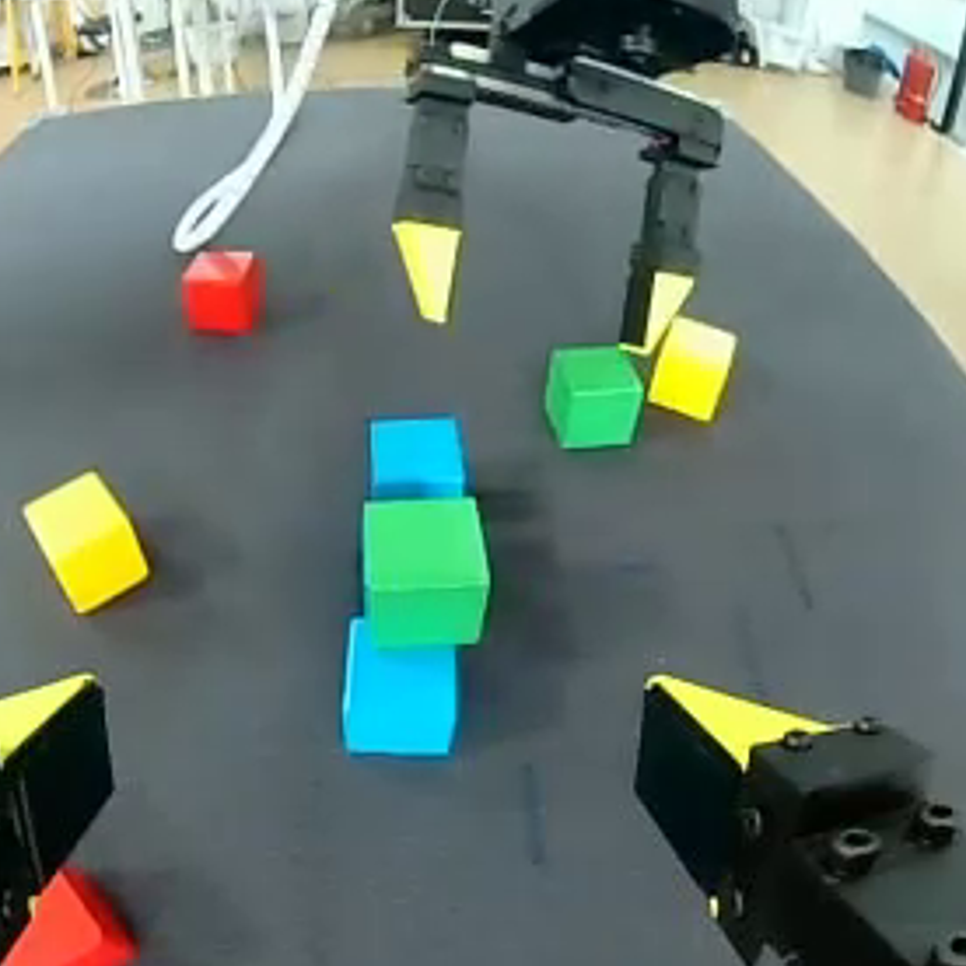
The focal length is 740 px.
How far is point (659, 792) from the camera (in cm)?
9.6
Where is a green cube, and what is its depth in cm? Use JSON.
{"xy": [421, 544], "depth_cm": 18.6}
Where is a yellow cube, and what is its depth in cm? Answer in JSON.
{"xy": [78, 523], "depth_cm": 22.6}
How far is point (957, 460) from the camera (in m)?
0.288
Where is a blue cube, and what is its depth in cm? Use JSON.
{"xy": [397, 708], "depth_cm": 18.5}
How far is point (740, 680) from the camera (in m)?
0.216
